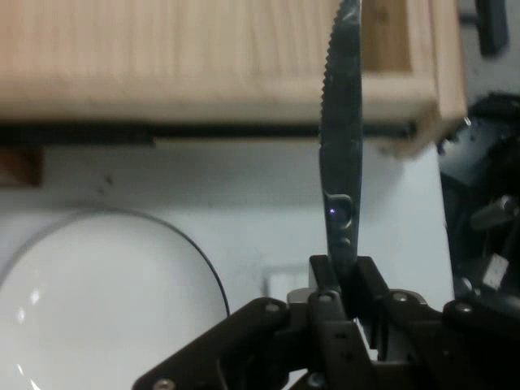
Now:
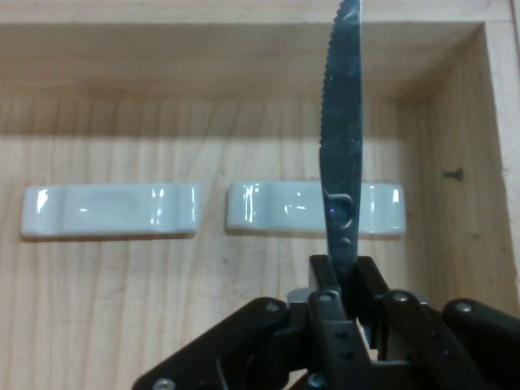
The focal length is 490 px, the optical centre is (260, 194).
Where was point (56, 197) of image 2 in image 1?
out of view
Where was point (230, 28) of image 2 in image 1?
out of view
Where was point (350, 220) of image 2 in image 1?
moved
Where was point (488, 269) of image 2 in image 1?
out of view
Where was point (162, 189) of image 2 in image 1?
out of view
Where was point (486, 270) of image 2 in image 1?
out of view
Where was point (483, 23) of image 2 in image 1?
out of view
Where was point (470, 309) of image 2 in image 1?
on the gripper
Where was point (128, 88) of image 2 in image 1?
out of view
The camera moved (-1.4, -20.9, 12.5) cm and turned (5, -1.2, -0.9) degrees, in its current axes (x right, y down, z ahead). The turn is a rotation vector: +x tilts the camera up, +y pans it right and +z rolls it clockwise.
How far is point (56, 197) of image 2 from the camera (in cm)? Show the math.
Match in image 1: out of view, so can't triangulate
Estimated depth: about 33.0 cm
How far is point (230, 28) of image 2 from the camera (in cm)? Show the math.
Match in image 1: out of view, so can't triangulate
Estimated depth: about 28.4 cm
